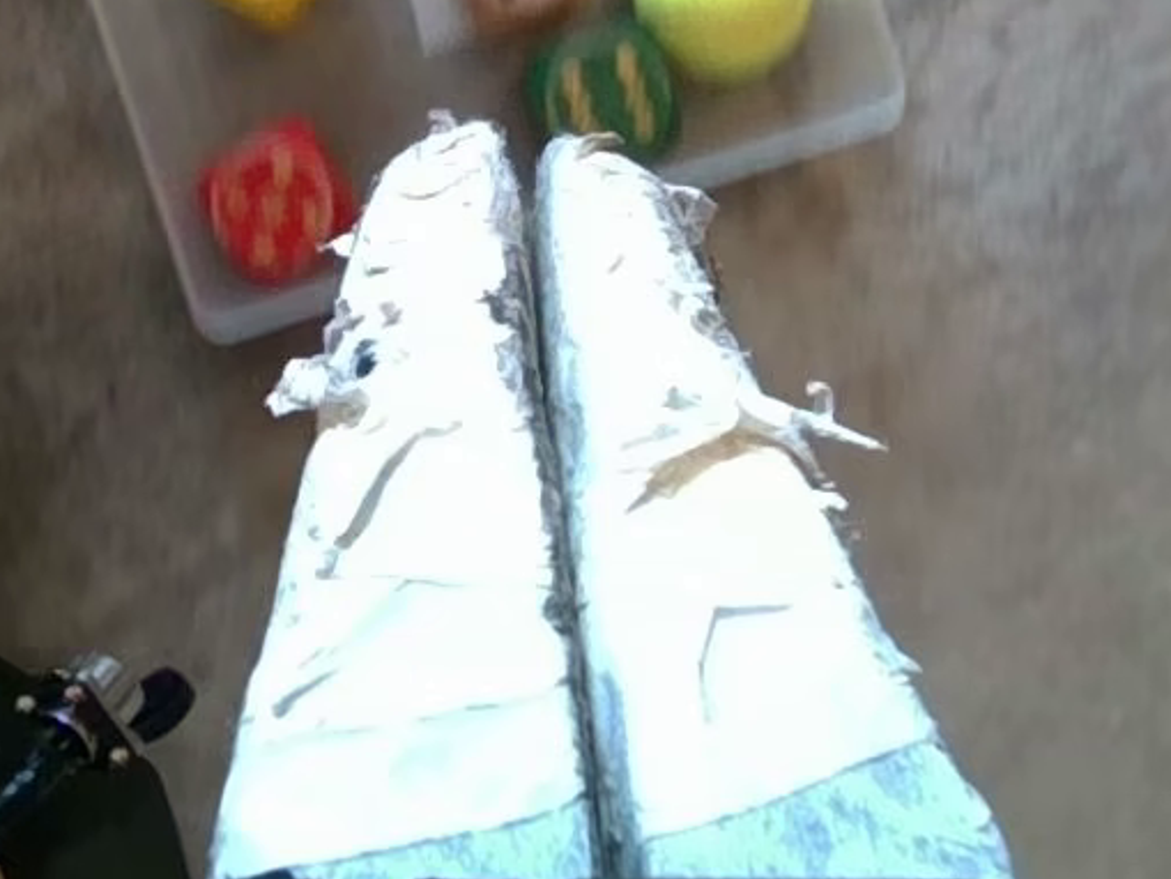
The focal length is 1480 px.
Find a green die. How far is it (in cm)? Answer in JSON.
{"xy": [599, 83], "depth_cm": 55.0}
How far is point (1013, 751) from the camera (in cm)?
63.3
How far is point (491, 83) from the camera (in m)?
0.600
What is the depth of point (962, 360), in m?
0.615
